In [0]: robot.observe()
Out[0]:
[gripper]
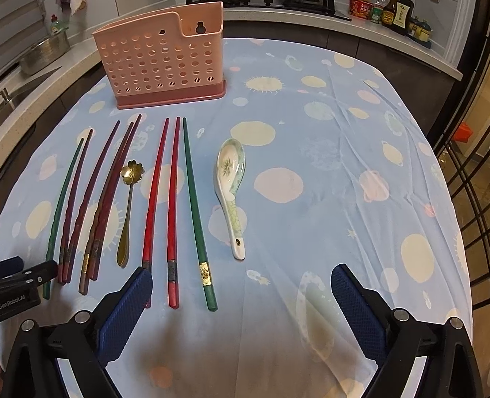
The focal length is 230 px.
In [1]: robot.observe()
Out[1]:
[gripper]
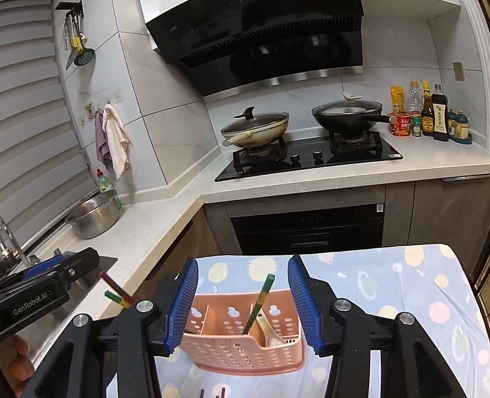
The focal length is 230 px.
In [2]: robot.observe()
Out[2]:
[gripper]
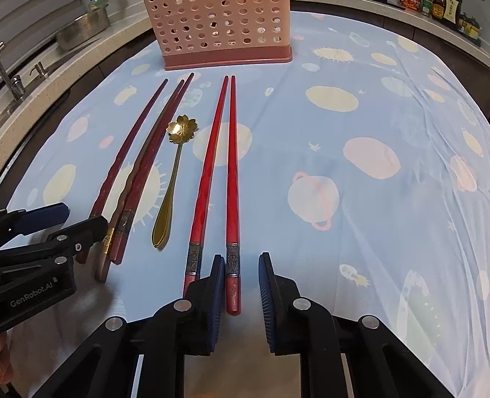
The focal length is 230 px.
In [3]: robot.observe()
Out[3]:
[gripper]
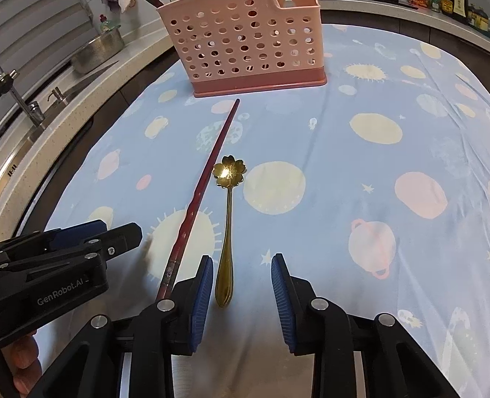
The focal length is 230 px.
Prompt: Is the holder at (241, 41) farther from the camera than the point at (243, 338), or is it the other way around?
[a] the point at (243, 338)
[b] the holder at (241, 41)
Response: b

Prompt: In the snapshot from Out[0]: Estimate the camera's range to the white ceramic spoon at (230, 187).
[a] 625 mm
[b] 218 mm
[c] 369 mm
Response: b

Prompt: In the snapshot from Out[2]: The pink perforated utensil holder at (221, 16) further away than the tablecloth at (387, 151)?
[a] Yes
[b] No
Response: a

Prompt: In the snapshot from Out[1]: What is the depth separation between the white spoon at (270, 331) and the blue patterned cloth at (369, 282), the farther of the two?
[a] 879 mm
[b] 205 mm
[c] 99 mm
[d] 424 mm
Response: c

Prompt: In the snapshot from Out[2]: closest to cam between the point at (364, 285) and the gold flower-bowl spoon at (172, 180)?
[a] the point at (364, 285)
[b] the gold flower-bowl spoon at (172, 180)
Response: a

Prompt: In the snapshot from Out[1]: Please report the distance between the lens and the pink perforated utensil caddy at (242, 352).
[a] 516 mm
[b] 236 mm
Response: b

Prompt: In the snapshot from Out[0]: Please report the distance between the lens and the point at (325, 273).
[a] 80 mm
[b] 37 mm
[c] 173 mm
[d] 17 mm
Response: c

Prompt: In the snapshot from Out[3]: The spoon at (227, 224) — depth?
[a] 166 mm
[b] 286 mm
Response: a

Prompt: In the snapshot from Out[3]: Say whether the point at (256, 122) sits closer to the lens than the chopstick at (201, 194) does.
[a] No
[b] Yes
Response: a

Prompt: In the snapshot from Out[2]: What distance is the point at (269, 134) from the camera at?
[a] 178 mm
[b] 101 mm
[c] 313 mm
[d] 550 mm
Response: a

